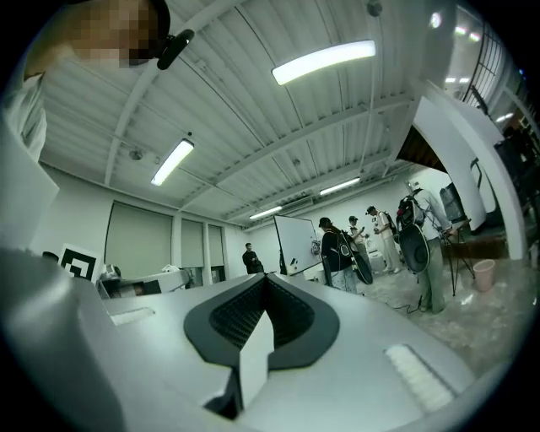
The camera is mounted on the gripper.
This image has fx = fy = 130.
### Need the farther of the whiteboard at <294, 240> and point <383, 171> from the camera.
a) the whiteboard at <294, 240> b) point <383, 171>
b

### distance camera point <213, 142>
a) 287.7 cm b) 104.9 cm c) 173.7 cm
c

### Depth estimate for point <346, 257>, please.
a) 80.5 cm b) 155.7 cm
b

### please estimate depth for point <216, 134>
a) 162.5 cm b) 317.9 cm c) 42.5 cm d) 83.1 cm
a

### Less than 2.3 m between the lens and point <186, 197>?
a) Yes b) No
b

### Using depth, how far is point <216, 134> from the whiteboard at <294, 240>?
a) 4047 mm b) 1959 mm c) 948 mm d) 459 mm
b

